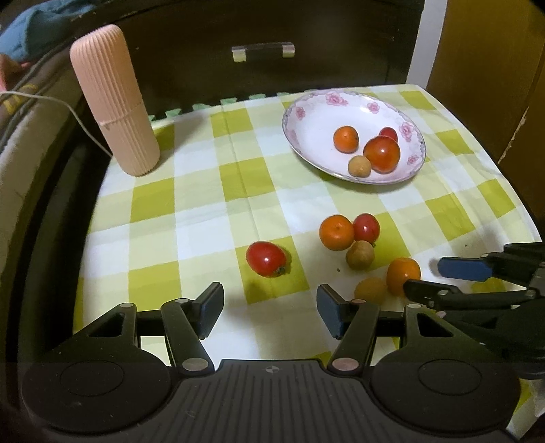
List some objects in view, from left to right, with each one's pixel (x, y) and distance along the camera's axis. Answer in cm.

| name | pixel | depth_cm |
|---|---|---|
| pink ribbed cylinder | [100, 59] | 14.8 |
| red tomato | [266, 259] | 20.0 |
| white floral bowl | [309, 124] | 31.0 |
| orange tomato | [336, 233] | 21.8 |
| orange tomato | [345, 138] | 26.9 |
| small brown fruit | [358, 166] | 25.0 |
| small brown fruit | [361, 255] | 20.8 |
| red tomato | [367, 228] | 22.0 |
| small brown fruit | [374, 289] | 19.1 |
| orange tomato | [383, 152] | 24.5 |
| red tomato | [389, 132] | 27.7 |
| orange tomato | [401, 270] | 19.2 |

